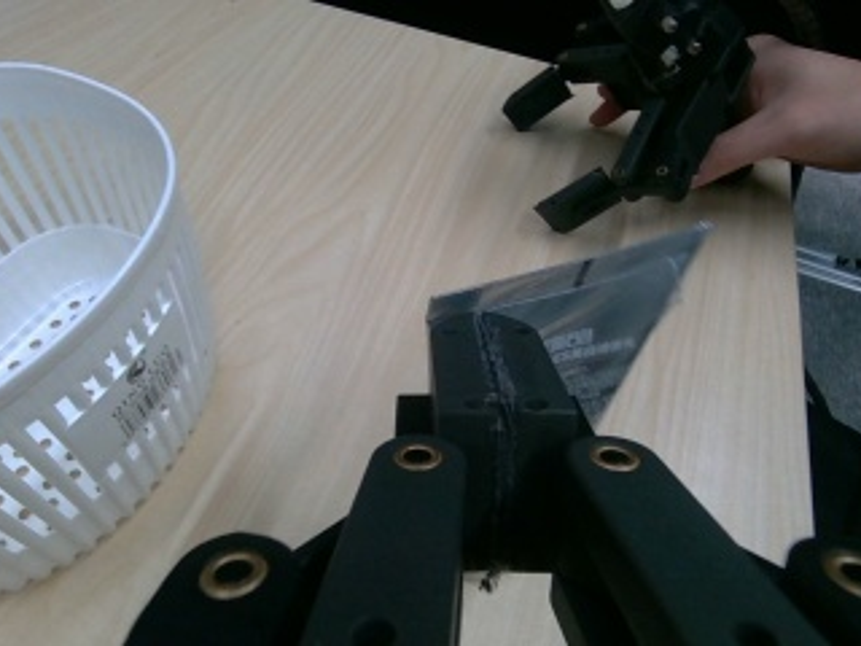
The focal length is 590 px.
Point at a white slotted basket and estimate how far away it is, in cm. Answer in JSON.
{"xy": [36, 356], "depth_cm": 13.2}
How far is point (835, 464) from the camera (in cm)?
33.6
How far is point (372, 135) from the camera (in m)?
0.367
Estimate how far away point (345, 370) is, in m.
0.258
